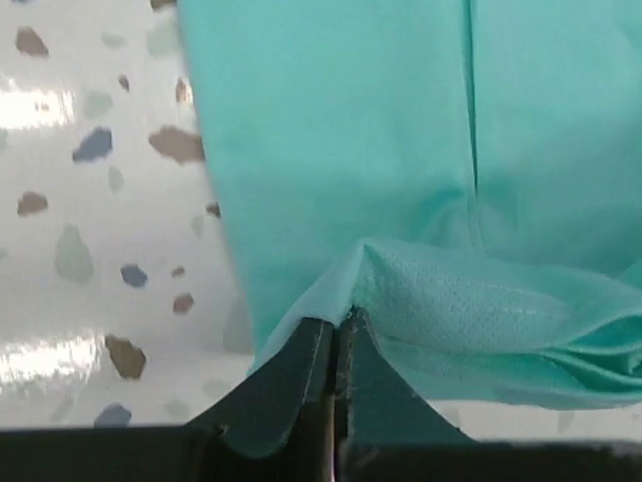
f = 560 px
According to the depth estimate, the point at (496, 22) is 0.23 metres from the camera.
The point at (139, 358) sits 0.22 metres from the camera.
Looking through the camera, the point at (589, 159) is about 0.25 metres away.
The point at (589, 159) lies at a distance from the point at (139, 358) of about 0.21 metres.
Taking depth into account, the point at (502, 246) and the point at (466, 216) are 0.02 metres apart.
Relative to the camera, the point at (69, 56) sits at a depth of 0.20 metres.
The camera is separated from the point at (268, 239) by 0.22 metres.
